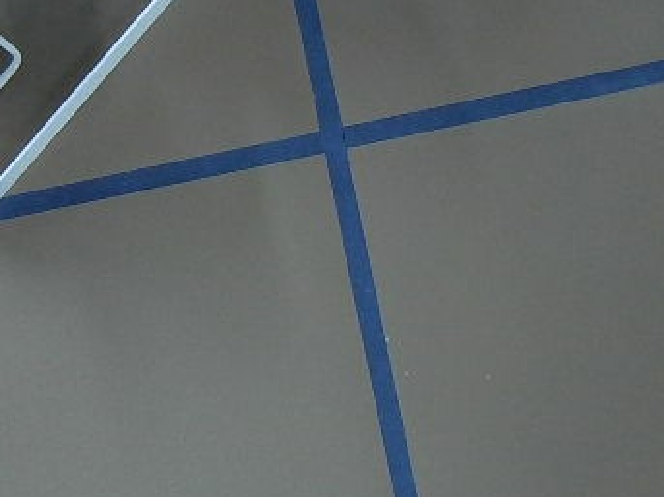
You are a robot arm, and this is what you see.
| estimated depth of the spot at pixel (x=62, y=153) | 405 mm |
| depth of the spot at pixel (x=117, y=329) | 403 mm |
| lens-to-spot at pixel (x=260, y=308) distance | 399 mm |
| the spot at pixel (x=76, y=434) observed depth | 404 mm |
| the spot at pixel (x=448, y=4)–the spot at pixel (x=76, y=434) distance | 250 mm |
